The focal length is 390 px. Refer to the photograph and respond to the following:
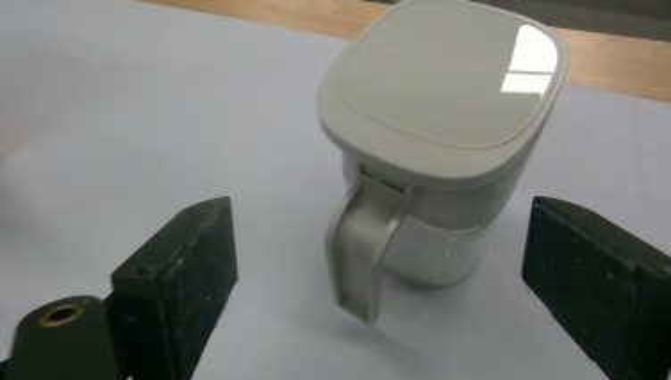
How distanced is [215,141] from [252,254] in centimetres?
10.1

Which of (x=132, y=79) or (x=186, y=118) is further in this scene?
(x=132, y=79)

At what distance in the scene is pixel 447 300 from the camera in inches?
7.90

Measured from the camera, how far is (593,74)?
32.4 cm

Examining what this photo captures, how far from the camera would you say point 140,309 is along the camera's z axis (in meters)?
0.065

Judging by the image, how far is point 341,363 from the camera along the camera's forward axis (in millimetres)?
191

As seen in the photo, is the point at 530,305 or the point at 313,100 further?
the point at 313,100

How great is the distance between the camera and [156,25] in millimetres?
390

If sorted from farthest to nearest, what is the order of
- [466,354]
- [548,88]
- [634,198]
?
[634,198] → [466,354] → [548,88]

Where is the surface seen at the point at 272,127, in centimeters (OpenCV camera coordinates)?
(-4.7, -4.6, 29.0)

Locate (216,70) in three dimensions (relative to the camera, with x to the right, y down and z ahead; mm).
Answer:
(-102, -103, 338)

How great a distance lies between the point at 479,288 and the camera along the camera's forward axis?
0.661 ft

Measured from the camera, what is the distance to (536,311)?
190mm

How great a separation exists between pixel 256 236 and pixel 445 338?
0.123 metres

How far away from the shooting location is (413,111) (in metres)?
0.129

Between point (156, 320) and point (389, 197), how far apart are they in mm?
88

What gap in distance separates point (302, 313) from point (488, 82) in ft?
0.480

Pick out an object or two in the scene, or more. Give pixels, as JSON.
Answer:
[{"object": "container", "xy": [445, 93]}]
